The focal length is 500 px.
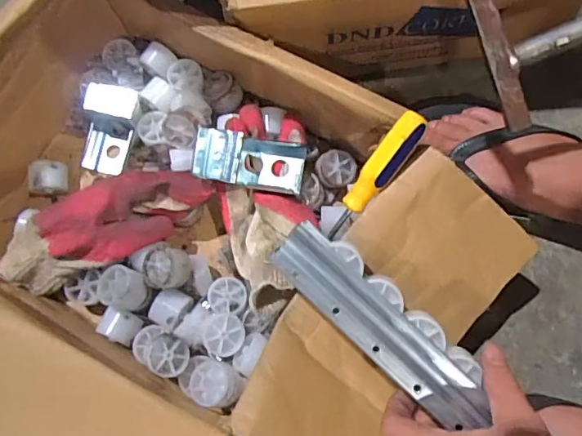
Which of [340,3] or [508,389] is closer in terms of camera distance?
[508,389]

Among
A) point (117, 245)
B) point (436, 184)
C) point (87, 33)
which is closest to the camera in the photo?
point (436, 184)

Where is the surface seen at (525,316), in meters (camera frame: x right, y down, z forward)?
(0.217, 0.091, 0.467)

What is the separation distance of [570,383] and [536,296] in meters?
0.080

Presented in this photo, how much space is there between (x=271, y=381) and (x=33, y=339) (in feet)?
0.541

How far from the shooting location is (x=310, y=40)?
1.483 ft

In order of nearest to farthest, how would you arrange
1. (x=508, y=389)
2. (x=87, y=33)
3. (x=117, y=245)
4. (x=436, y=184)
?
(x=508, y=389), (x=436, y=184), (x=117, y=245), (x=87, y=33)

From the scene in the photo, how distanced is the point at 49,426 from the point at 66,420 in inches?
0.48

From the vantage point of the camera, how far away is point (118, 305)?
429mm

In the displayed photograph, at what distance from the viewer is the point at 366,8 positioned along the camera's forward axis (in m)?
0.415

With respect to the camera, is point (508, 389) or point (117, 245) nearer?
point (508, 389)

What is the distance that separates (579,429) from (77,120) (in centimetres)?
52.7

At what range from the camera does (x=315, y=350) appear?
0.381 m

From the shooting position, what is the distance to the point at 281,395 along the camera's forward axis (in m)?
0.353

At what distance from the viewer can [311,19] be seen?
1.390 ft

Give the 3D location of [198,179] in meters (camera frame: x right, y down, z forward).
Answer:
(-0.081, -0.034, 0.440)

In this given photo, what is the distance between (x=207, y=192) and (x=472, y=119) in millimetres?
261

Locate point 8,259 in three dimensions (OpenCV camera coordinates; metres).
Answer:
(-0.251, 0.037, 0.447)

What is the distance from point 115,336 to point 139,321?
2.3 centimetres

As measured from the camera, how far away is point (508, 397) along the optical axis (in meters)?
0.309

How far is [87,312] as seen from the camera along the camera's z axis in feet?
1.564

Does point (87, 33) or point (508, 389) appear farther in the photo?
point (87, 33)

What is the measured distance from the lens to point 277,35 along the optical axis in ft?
1.460
